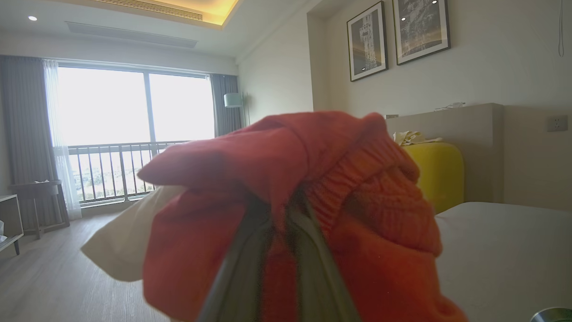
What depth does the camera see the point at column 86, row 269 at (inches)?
Depth: 55.7 inches.
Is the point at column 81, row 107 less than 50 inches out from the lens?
Nope
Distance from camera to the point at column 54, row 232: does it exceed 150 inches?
Nope
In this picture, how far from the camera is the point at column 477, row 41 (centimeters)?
130.2 centimeters from the camera.
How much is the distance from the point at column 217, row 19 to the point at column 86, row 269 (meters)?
They're about 2.520 meters apart.
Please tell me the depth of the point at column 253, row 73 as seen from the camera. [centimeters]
That's 298.4 centimeters.
